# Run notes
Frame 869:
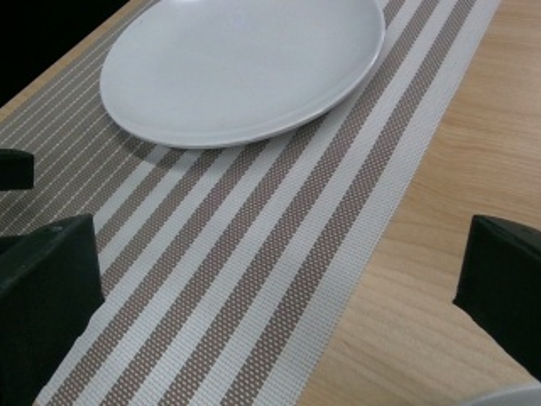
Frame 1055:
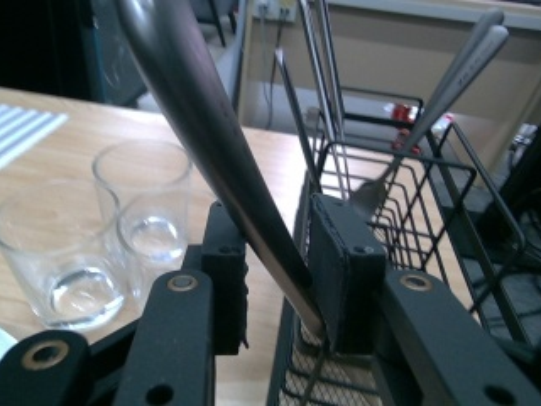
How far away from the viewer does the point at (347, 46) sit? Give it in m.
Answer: The camera's distance to the point at (347, 46) comes out to 1.51 m.
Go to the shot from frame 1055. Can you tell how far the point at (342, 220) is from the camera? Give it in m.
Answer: The point at (342, 220) is at a depth of 0.09 m.
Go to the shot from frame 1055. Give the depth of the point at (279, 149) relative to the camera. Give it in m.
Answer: The camera sees the point at (279, 149) at a depth of 0.49 m.
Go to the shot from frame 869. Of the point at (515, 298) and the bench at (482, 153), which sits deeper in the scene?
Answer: Between the point at (515, 298) and the bench at (482, 153), the object deeper in the scene is the bench at (482, 153).
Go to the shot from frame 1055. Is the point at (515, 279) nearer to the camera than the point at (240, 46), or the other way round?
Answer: Comparing the point at (240, 46) and the point at (515, 279), the smaller distance from the camera belongs to the point at (515, 279).
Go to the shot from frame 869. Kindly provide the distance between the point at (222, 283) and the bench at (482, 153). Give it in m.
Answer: The point at (222, 283) and the bench at (482, 153) are 0.15 m apart.
